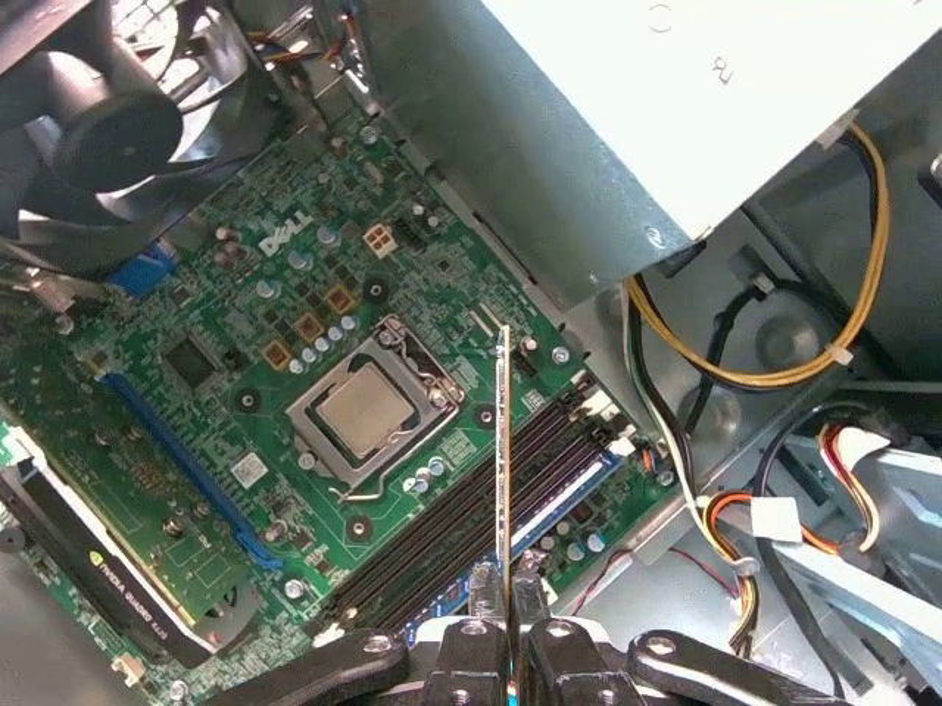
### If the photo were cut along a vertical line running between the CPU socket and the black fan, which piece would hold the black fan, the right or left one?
left

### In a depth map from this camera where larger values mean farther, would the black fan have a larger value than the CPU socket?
no

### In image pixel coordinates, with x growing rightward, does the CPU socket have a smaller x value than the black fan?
no

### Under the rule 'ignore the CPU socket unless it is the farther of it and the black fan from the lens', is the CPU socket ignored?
no

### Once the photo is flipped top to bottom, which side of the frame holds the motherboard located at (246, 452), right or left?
left

